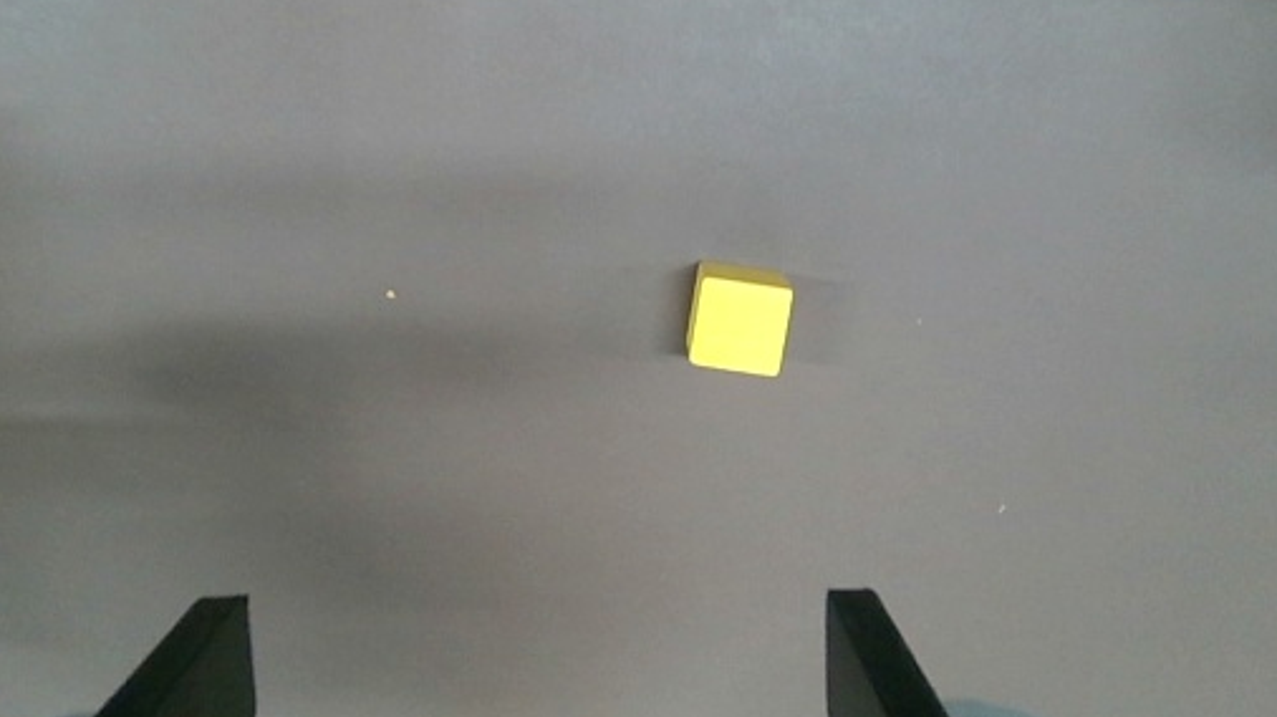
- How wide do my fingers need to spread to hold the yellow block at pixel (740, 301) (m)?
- 0.050 m
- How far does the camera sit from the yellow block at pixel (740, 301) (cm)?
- 52.9 cm
